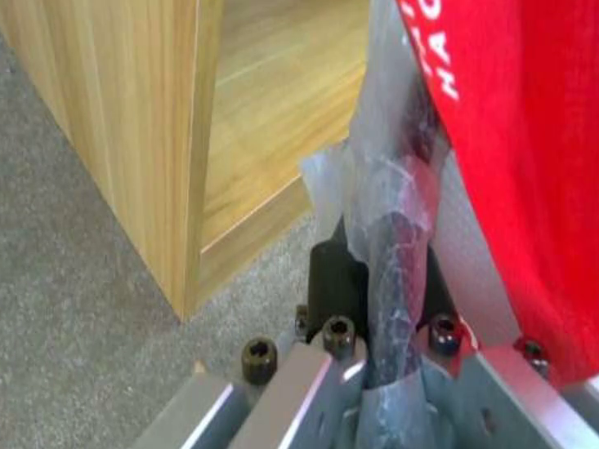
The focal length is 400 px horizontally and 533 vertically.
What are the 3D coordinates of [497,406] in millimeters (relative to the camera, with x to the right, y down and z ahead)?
(41, 28, 78)

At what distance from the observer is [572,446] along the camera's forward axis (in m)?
0.063

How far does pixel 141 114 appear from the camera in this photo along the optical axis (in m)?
0.295

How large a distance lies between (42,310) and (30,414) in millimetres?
74

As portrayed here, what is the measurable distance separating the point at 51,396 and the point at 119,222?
147mm

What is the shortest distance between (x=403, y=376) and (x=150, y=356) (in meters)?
0.349

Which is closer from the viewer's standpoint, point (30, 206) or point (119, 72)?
point (119, 72)

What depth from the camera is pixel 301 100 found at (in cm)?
47.5

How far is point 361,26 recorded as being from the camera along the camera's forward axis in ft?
1.913

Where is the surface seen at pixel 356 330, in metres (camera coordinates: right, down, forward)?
(0.016, 0.021, 0.106)

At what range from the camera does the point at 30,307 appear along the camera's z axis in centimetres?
38.9

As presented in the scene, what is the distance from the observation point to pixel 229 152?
41.2 centimetres

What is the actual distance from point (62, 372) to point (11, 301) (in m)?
0.074

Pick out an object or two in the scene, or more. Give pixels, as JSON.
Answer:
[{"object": "red wrapper", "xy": [525, 89]}]

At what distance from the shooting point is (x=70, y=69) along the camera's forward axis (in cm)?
37.2

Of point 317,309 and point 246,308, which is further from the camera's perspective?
point 246,308

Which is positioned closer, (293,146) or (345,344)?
(345,344)

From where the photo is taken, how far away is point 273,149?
1.408 feet
